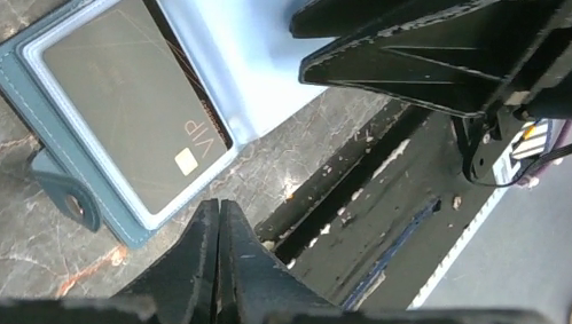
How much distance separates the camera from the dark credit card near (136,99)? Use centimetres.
It's 20.2 centimeters away.

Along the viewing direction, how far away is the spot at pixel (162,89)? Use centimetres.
Roughly 20.9 centimeters.

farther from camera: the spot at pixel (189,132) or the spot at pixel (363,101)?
The spot at pixel (363,101) sits farther back.

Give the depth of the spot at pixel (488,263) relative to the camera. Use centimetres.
That's 46.4 centimeters.

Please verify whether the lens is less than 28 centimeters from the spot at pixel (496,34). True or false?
True.

